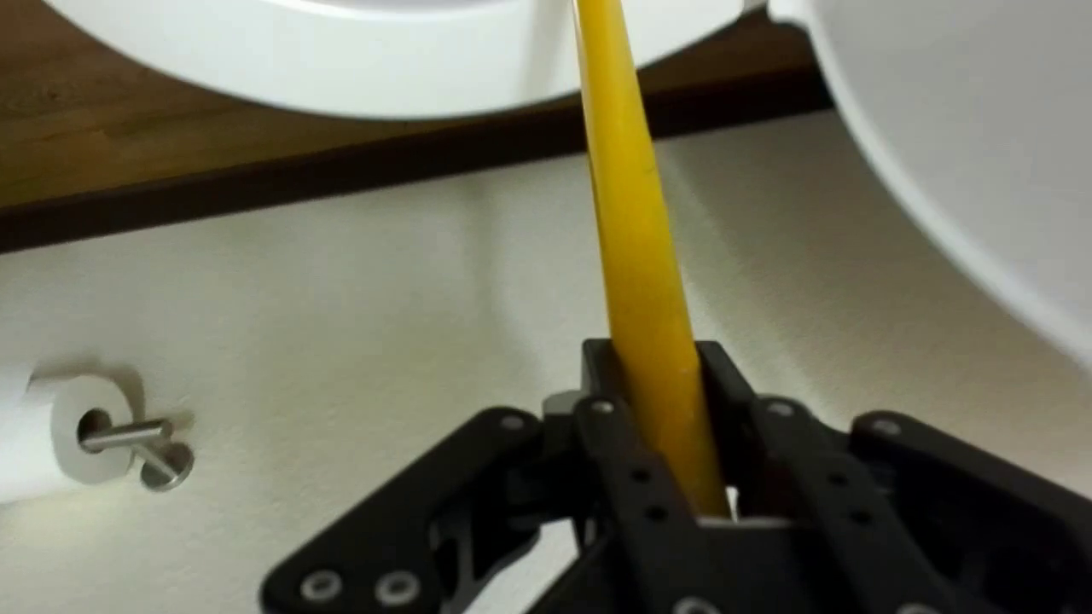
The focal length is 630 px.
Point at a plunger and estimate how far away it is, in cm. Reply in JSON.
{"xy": [641, 281], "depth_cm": 16.1}
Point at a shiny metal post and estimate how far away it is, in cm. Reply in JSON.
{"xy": [128, 434], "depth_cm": 56.4}
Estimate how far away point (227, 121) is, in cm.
89.9
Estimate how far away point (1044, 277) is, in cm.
27.7
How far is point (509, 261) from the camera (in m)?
0.75
